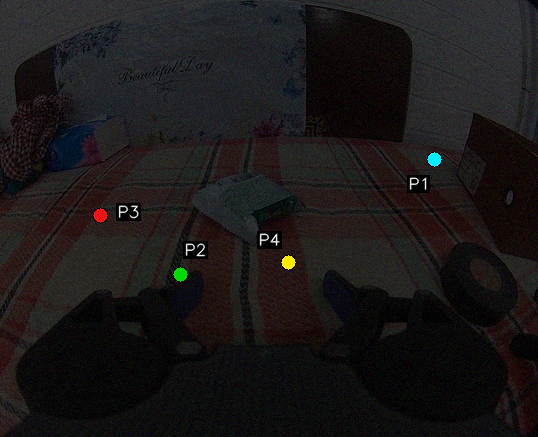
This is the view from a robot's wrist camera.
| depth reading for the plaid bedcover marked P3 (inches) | 8.4 |
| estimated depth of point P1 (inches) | 13.2 |
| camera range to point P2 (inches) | 6.3 |
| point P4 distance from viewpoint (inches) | 6.7 |
